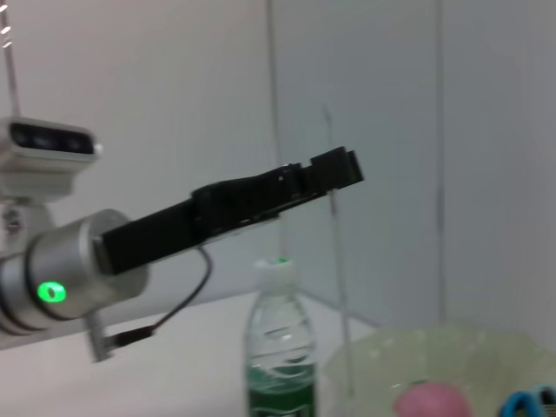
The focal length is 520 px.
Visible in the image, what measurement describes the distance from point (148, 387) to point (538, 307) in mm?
426

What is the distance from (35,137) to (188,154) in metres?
0.550

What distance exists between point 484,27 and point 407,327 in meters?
0.370

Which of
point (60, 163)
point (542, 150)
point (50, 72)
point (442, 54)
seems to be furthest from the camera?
point (50, 72)

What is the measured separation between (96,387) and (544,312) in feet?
1.612

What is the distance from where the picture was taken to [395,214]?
674mm

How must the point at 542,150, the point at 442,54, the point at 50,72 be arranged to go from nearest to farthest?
the point at 542,150 → the point at 442,54 → the point at 50,72

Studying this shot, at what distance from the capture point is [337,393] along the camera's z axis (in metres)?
0.468

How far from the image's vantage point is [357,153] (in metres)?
0.730

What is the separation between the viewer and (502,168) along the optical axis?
0.523 metres

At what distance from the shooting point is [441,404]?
425 millimetres

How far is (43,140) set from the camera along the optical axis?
0.327 metres

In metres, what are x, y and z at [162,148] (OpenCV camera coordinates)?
(-0.196, -0.100, 0.852)

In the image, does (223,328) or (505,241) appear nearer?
(505,241)

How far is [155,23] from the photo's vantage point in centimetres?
82.3

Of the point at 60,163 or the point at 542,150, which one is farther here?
the point at 542,150

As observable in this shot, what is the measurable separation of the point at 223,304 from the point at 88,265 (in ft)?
1.969

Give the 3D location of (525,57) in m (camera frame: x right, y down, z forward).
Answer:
(0.221, -0.139, 0.487)

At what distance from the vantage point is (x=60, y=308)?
317 millimetres

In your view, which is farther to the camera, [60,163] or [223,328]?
[223,328]

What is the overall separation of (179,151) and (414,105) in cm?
40.7

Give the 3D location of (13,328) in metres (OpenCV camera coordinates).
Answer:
(-0.166, 0.073, 0.327)

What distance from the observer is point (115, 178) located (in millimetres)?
829
